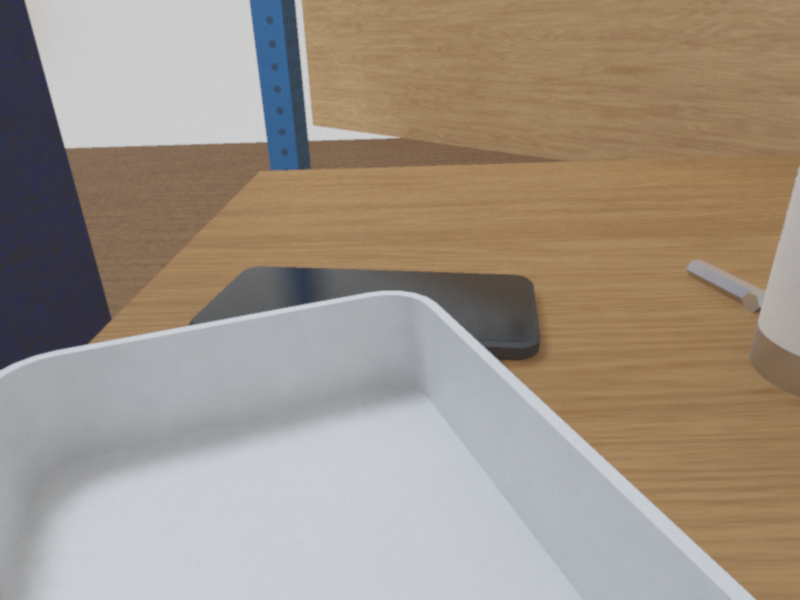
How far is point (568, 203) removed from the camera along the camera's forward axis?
0.426 metres

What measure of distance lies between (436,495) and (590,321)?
0.427 ft

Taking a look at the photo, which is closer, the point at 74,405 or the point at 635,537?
the point at 635,537

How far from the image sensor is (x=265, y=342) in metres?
0.184

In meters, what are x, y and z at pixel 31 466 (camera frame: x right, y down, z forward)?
(-0.105, 0.047, 0.163)

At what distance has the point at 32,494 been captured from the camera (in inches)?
6.40

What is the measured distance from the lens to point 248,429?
187mm

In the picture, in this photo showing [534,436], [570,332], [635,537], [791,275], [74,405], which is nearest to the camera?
[635,537]

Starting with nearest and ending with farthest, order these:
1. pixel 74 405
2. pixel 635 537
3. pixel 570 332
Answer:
pixel 635 537 < pixel 74 405 < pixel 570 332

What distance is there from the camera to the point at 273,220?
1.340ft

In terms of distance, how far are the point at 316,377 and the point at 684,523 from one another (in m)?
0.118

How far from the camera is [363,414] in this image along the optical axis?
7.57 inches

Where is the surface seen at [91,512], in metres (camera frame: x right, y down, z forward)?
(-0.084, 0.058, 0.156)

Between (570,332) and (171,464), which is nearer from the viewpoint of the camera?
(171,464)

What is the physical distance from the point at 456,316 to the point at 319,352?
74 millimetres

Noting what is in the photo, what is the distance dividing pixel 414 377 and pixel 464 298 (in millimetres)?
69

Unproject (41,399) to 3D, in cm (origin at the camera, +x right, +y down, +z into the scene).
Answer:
(-10.2, 2.8, 16.3)

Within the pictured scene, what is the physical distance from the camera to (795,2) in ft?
8.308

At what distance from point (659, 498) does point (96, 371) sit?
0.540ft

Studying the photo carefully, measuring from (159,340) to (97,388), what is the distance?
2.3cm

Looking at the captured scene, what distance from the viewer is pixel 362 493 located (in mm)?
159

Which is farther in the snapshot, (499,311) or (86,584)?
(499,311)

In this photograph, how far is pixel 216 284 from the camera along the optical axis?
30.5cm
